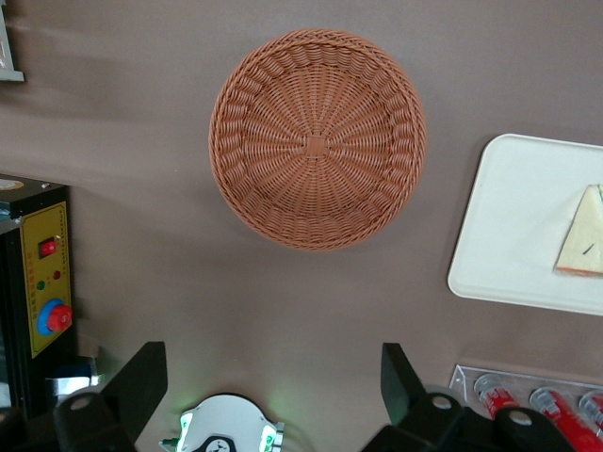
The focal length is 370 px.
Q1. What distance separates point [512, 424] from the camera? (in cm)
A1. 9.3 cm.

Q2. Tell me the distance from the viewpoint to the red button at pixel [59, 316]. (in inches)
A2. 23.0 in.

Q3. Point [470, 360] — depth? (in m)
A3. 0.654 m.

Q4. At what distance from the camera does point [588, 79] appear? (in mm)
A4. 501 mm.

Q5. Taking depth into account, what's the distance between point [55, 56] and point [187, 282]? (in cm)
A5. 38.9 cm.

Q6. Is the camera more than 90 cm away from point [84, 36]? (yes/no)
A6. No.

